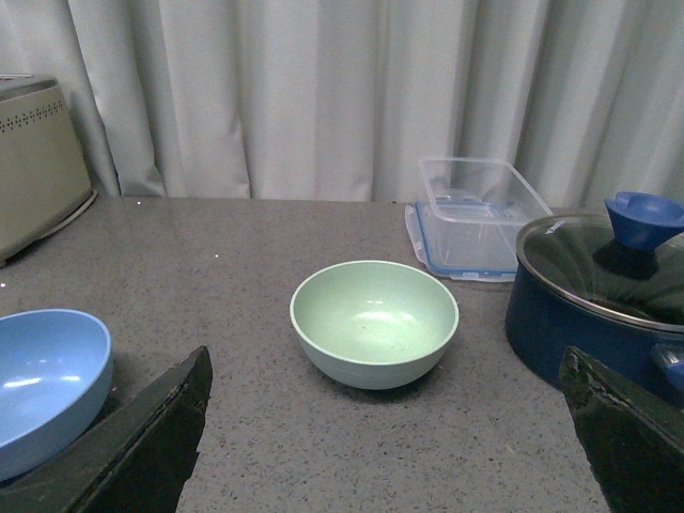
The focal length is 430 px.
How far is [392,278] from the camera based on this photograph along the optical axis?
1.342ft

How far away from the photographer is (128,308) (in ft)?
1.46

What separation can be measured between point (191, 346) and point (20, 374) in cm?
13.2

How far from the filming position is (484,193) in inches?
26.72

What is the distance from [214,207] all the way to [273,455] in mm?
458

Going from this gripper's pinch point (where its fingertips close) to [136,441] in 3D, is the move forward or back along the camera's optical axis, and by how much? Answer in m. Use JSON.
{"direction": "back", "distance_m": 0.030}

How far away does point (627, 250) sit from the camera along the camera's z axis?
0.34 meters

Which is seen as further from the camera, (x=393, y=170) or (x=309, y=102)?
(x=393, y=170)

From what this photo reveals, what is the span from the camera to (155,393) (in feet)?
0.27

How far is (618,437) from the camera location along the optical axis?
0.268ft

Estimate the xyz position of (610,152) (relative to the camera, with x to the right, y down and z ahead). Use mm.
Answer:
(427, -175, 671)

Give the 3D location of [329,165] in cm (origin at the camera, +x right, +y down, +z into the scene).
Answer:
(-2.0, -15.0, 66.1)

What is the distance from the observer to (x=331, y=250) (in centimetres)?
55.1

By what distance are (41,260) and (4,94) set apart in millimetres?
199

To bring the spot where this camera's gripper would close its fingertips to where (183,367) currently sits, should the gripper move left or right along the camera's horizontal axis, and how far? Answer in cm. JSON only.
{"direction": "left", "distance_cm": 4.1}

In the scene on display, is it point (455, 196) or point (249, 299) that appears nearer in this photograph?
point (249, 299)

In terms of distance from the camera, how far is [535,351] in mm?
357

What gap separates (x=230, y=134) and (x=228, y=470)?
1.619 ft

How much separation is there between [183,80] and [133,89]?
0.08 meters

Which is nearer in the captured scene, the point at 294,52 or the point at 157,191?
the point at 294,52

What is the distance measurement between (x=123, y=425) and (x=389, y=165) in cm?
64.6

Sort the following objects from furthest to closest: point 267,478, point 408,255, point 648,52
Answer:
point 648,52, point 408,255, point 267,478

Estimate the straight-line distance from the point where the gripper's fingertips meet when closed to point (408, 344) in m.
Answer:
0.29

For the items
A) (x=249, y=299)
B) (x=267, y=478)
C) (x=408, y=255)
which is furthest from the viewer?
(x=408, y=255)

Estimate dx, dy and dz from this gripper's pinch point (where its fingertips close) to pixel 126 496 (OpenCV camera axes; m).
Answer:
(-0.043, 0.016, -0.032)

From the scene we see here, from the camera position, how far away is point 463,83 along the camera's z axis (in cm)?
60.3

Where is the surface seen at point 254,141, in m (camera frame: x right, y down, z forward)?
(-0.135, -0.185, 0.653)
